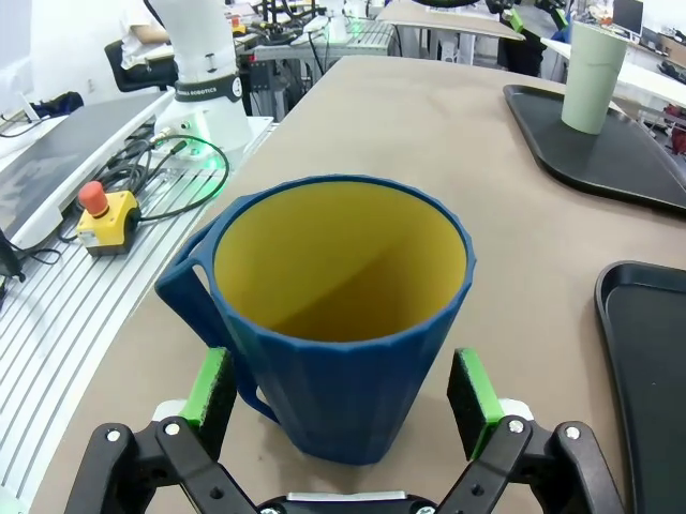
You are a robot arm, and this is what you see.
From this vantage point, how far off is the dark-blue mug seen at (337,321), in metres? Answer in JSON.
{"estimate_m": 0.177}
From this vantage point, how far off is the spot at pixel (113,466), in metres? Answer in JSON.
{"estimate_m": 0.070}
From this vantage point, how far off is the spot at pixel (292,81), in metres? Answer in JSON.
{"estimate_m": 1.878}
